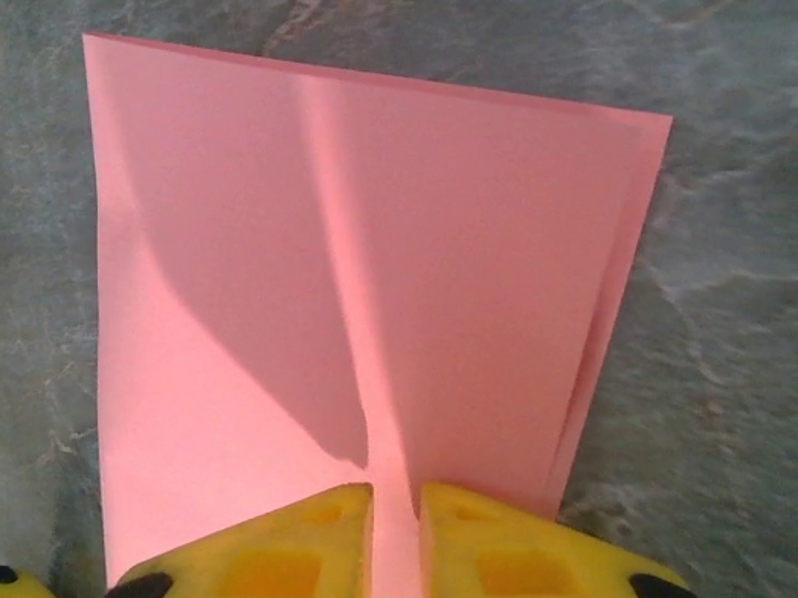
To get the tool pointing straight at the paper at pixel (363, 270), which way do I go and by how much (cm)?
Left by 0.5 cm, then up by 3.6 cm.

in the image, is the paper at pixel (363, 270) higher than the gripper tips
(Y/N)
Y.

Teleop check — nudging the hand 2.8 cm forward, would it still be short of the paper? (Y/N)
N.

